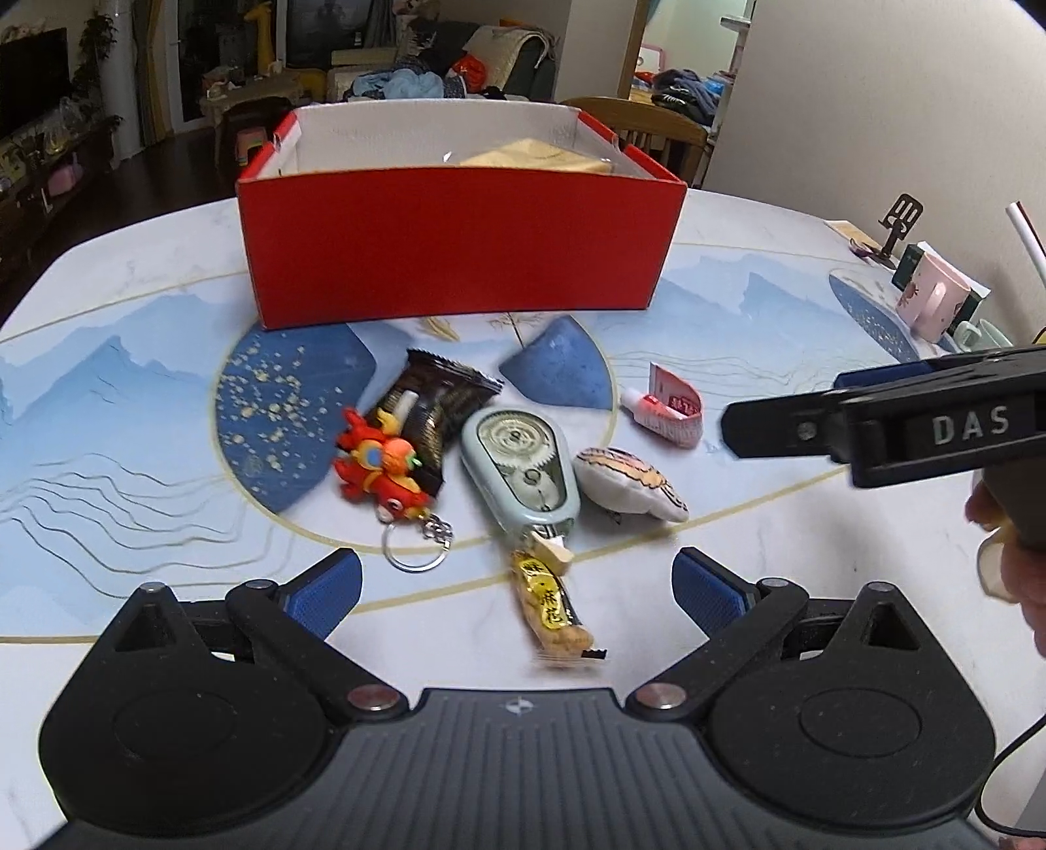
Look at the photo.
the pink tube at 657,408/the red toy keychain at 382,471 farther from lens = pink tube
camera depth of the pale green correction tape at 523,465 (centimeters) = 22
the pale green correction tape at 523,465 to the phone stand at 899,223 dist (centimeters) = 82
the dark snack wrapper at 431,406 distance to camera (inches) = 9
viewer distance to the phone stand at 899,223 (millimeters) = 575
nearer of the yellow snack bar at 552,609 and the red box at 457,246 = yellow snack bar
